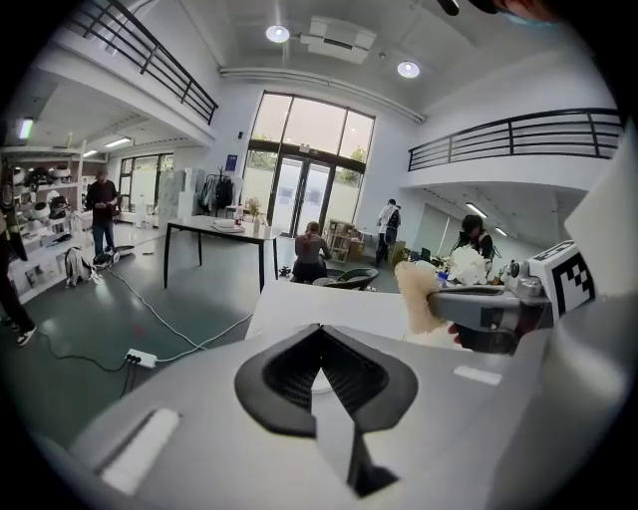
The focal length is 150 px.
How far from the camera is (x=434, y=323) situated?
142 mm

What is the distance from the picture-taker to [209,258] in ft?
7.216

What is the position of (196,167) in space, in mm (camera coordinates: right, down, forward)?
(-3500, -2447, 3334)

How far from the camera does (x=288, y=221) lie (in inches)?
180.51

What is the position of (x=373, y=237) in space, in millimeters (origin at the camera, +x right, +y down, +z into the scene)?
(1669, -429, 4339)

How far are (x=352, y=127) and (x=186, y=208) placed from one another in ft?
17.796

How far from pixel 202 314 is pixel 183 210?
3703 mm

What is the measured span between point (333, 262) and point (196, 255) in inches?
108.41

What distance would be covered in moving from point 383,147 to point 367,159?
64.8cm

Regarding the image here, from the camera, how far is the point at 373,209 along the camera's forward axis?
442.1 cm

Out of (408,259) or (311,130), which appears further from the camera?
(408,259)

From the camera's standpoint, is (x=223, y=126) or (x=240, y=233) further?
(x=223, y=126)

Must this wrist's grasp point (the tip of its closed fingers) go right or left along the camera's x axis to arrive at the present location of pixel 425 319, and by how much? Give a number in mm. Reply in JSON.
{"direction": "right", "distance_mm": 118}

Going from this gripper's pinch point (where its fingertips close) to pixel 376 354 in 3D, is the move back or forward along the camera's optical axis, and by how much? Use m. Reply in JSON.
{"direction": "back", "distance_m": 0.046}

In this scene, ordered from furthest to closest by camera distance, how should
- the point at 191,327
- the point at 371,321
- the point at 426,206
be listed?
the point at 426,206 → the point at 191,327 → the point at 371,321

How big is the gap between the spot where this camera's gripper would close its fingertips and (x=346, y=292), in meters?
0.510

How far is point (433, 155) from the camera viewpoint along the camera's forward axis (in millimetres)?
3176

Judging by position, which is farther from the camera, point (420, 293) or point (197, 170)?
point (197, 170)

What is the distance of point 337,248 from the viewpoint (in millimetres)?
3408

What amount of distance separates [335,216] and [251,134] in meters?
3.617

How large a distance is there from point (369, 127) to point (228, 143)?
14.267 ft

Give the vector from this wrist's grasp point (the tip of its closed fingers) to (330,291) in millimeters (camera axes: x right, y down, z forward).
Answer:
(43, 102, 467)

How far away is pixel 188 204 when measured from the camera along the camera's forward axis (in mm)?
3219

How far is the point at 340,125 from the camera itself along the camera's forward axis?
3.854m

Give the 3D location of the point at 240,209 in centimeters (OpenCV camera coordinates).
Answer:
(-67.9, -37.4, 122.4)

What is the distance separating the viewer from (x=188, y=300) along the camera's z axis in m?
1.243

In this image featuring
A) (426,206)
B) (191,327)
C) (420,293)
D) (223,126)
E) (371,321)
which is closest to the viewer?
(420,293)
